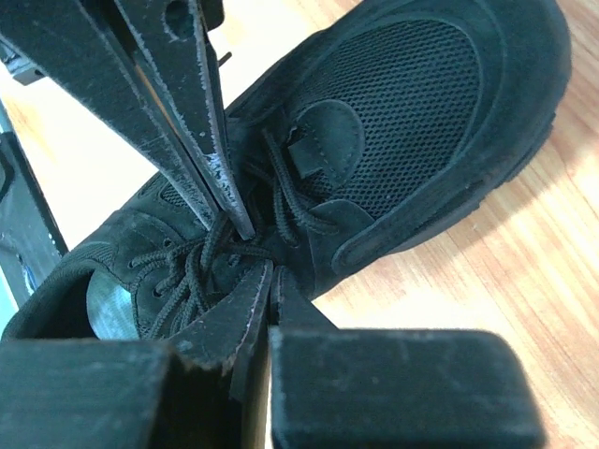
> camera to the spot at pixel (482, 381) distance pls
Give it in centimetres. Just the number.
3.2
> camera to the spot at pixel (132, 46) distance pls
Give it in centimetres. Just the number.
9.9
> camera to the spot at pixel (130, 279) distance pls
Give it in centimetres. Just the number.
16.0
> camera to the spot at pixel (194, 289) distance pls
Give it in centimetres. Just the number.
14.8
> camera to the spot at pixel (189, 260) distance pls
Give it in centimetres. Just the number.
15.0
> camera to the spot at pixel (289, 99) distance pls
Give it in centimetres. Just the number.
14.9
